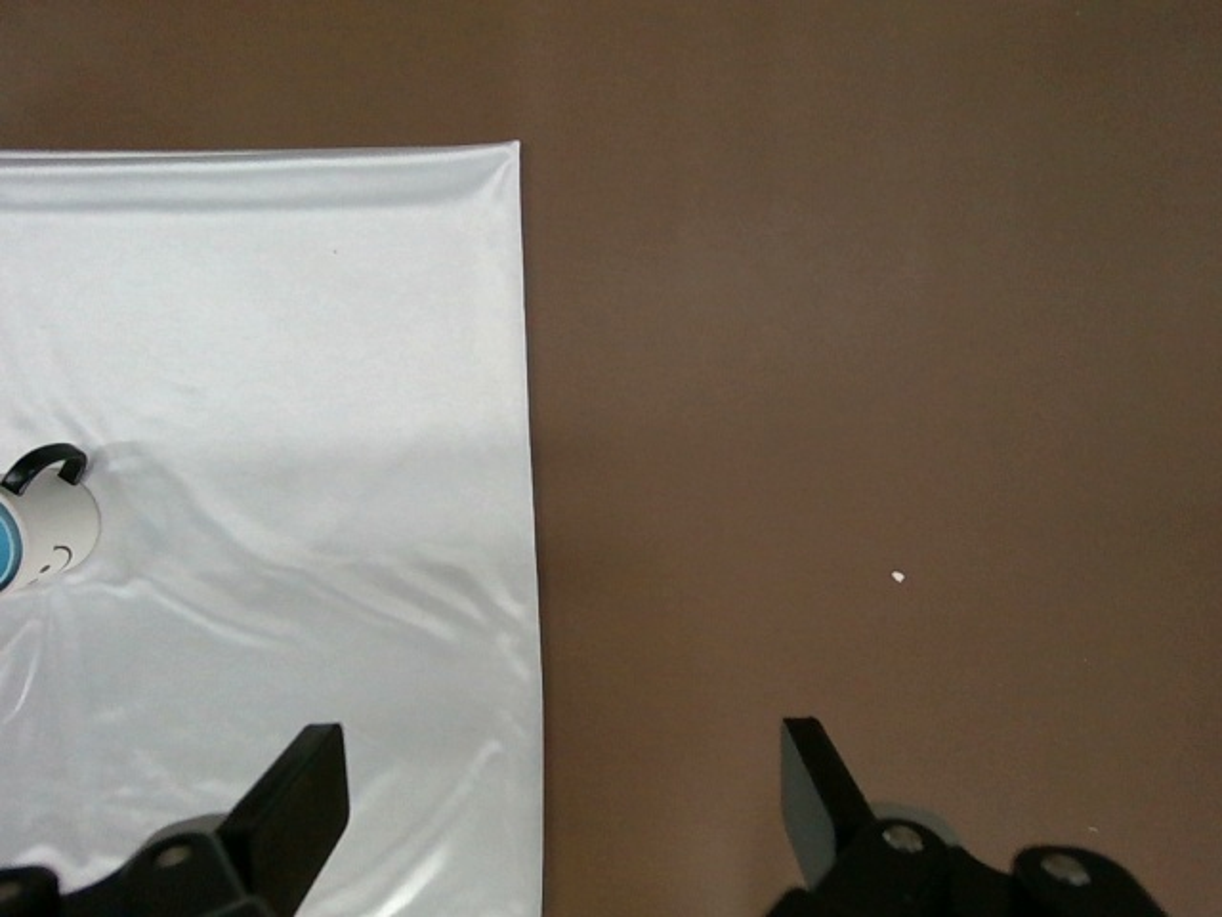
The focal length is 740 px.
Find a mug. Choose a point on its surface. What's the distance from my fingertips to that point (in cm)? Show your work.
Where the fingertips would meet: at (567, 730), depth ≈ 16.4 cm
Mug: at (48, 511), depth ≈ 55.3 cm
Forward = object depth − fingertip depth = 55.3 − 16.4 = 38.9 cm
Right of the fingertips ≈ -41.8 cm
Down from the fingertips ≈ -2.2 cm
Straight-line distance = √(forward² + right² + down²) = √(38.9² + (-41.8)² + (-2.2)²) = 57.1 cm
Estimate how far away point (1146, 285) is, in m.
0.58
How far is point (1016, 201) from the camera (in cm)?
57.2
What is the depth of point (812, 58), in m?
0.56
